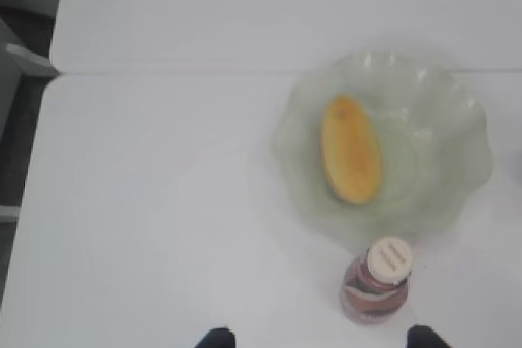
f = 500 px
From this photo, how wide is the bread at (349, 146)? Somewhere near 5.6 centimeters.
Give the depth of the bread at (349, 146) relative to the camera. I'd say 49.3 centimeters.
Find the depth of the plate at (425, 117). Around 55.8 centimeters.
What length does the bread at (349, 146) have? Around 11.1 centimeters, longest side.
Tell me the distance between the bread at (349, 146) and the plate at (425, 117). Approximately 11.8 centimeters.
